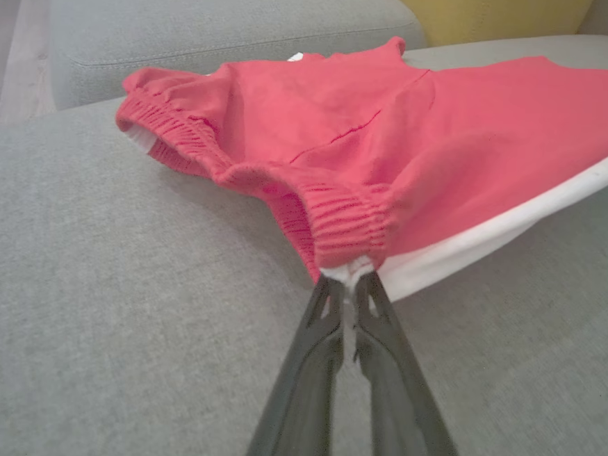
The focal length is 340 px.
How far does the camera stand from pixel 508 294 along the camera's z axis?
15.8cm

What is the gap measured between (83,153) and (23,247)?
8.1 cm

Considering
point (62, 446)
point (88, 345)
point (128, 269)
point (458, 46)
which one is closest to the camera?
point (62, 446)

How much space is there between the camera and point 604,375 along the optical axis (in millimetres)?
134

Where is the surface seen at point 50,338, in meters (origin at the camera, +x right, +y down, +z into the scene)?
(-0.107, 0.047, 0.151)

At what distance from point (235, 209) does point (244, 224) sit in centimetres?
1.3

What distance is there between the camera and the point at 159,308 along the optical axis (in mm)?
158

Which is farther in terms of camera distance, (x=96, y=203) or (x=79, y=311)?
(x=96, y=203)

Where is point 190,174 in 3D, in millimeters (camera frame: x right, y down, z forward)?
(-68, -32, 217)

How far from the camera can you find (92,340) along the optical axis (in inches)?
5.92

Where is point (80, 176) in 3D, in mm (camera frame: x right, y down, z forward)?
(-135, -31, 222)

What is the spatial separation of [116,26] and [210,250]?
413 millimetres

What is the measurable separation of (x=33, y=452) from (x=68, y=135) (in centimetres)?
21.0

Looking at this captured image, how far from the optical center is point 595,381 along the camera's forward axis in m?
0.132

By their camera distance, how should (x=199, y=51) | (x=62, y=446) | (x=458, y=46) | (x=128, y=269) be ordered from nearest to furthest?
(x=62, y=446) → (x=128, y=269) → (x=458, y=46) → (x=199, y=51)

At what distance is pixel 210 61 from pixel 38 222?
327 millimetres

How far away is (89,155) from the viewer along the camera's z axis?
0.238 m

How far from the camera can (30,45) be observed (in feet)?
4.033

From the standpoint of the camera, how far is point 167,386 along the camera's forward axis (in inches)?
5.40

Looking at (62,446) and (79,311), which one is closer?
(62,446)

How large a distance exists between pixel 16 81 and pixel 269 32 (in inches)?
39.13

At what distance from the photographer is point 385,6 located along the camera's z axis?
55.0 centimetres

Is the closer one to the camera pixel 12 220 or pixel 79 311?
pixel 79 311
